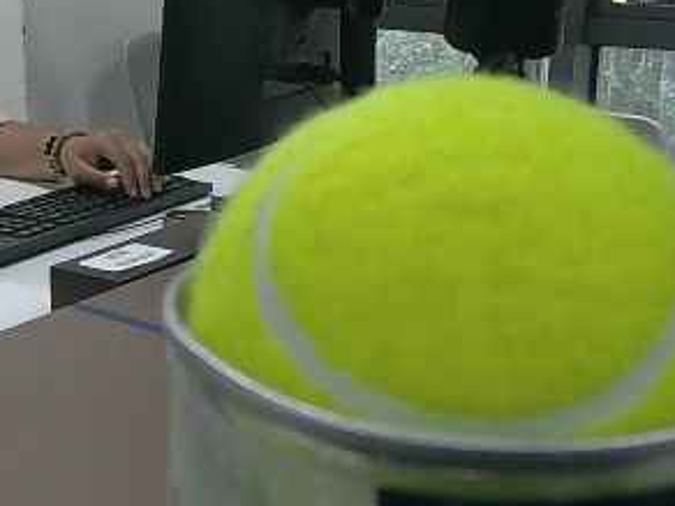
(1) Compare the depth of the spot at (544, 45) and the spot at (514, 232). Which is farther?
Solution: the spot at (544, 45)
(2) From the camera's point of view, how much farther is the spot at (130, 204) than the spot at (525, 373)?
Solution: 122.4 cm
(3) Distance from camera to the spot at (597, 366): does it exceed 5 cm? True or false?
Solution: true
